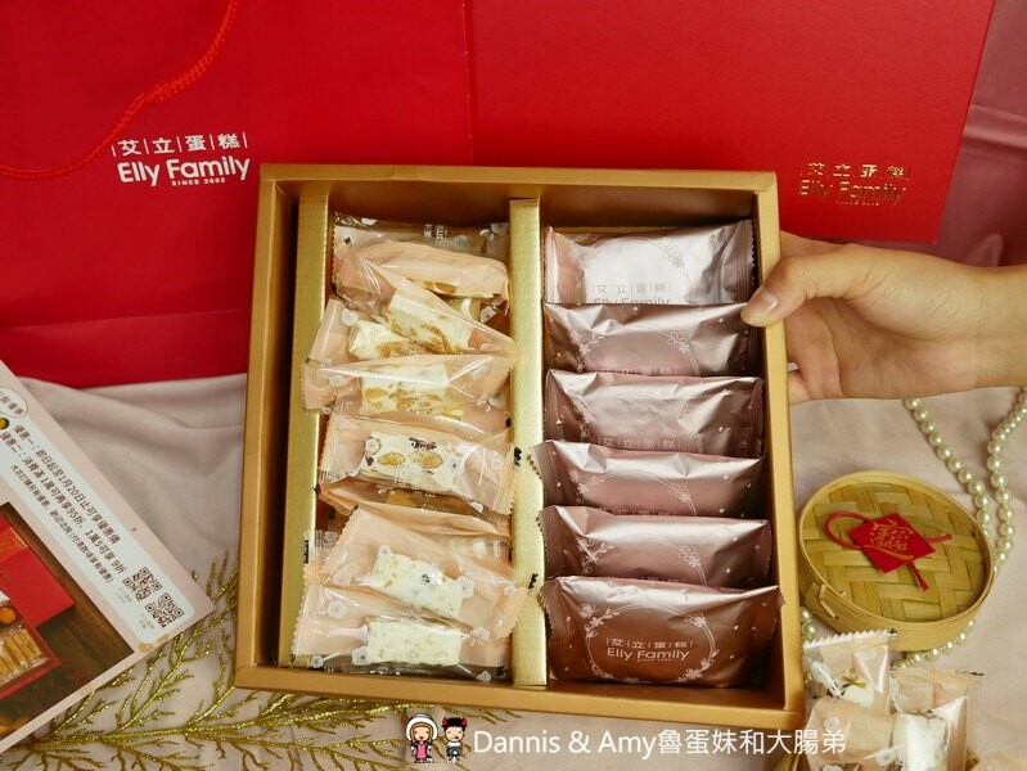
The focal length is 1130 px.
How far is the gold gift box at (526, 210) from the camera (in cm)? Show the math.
Opposite edges: (243, 448), (792, 448)
True size ≈ 25.6 cm
Apparent size = 792 - 243 = 549 px
Depth = focal length * true size / apparent size = 1130 * 25.6 / 549 = 52.7 cm
